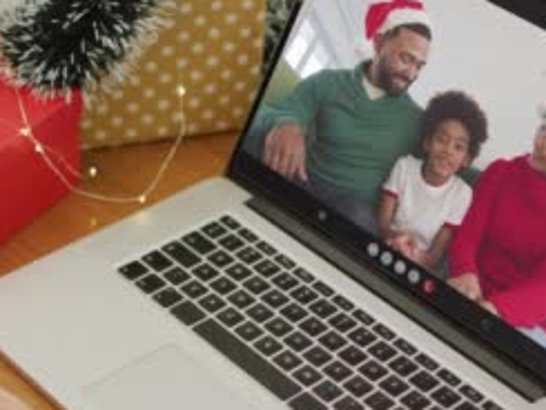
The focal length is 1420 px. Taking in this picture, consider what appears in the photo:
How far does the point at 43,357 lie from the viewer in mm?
905

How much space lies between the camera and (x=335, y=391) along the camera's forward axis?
0.89 m

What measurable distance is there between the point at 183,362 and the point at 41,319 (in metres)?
0.10

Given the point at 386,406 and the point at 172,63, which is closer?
the point at 386,406

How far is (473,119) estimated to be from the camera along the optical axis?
3.07 ft

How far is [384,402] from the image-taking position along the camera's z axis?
2.90ft

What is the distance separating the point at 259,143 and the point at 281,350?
185 millimetres

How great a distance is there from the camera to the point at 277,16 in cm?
111

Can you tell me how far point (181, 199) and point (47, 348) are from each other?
0.59ft

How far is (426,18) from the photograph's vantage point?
3.15 feet

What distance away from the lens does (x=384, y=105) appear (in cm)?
98

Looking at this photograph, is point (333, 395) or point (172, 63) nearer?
point (333, 395)

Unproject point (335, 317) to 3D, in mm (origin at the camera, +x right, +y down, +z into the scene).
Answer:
(41, 74, 944)

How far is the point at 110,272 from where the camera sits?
971mm

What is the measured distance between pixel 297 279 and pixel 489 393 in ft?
0.50

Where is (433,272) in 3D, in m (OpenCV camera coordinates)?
(0.11, 0.04, 0.95)

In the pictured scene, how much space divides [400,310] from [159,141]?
264 mm

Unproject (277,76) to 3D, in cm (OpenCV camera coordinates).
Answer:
(0, -9, 103)

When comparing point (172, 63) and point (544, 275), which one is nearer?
point (544, 275)

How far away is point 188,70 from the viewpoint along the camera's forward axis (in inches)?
42.6
